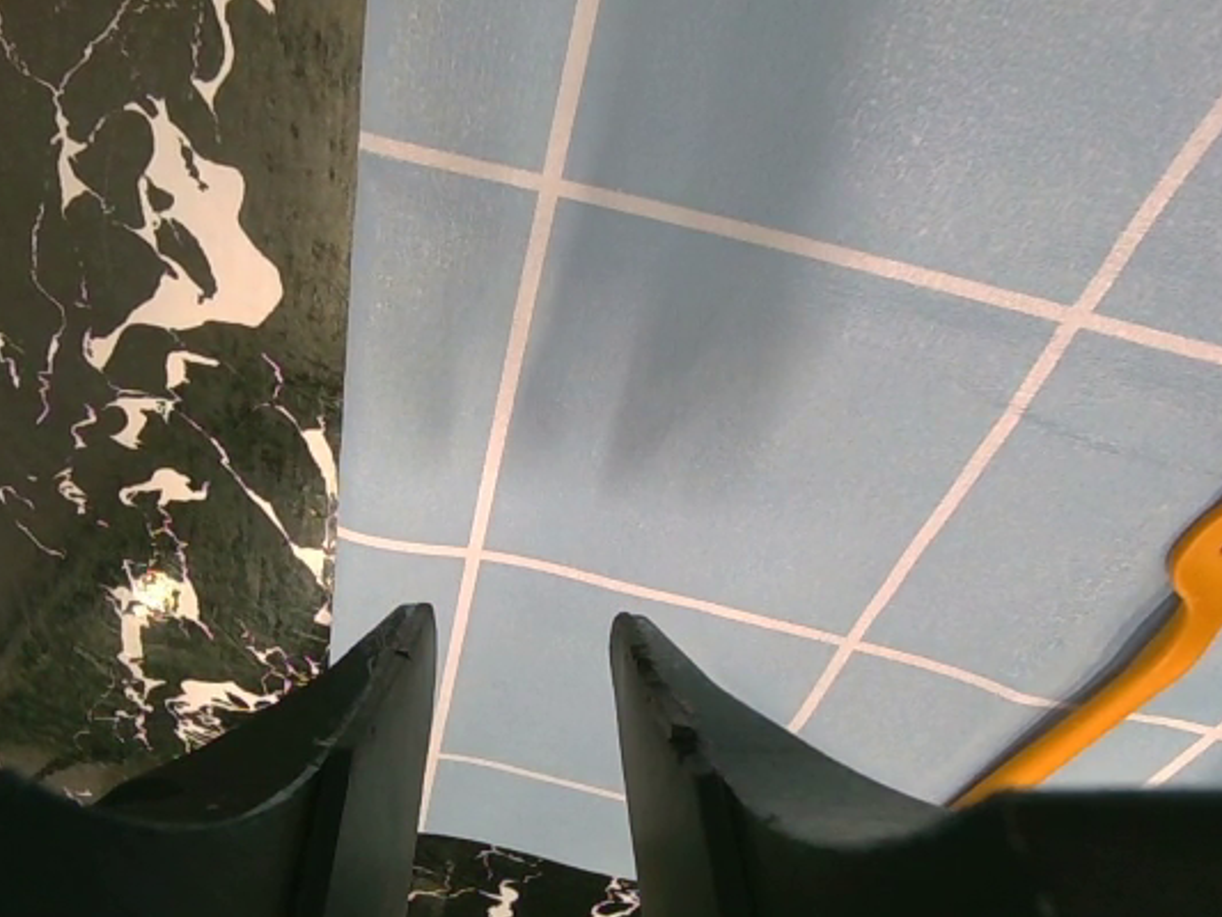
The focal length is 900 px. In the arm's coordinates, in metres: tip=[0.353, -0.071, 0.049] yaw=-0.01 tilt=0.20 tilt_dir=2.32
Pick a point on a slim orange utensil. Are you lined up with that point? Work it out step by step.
Slim orange utensil: pixel (1216, 565)
Spot straight below the gripper: (552, 493)
Offset right in the picture ≈ 0.119 m
Offset up in the picture ≈ 0.005 m, after correcting for the viewing angle (in raw pixels, the point is below the landing spot)
Picture right, in the arm's axes = (cos(yaw), sin(yaw)) = (cos(-0.01), sin(-0.01)) = (1.000, -0.010)
Picture up, in the arm's axes = (-sin(yaw), cos(yaw)) = (0.010, 1.000)
Move = offset right × picture right + offset up × picture up = 0.119 × (1.000, -0.010) + 0.005 × (0.010, 1.000) = (0.119, 0.004) m
Goal = tip + move = (0.353, -0.071) + (0.119, 0.004) = (0.472, -0.067) m
Length of the move = √(0.119² + 0.004²) = 0.119 m
Lined up (within 0.02 m)? 0.119 ≥ 0.02, so no
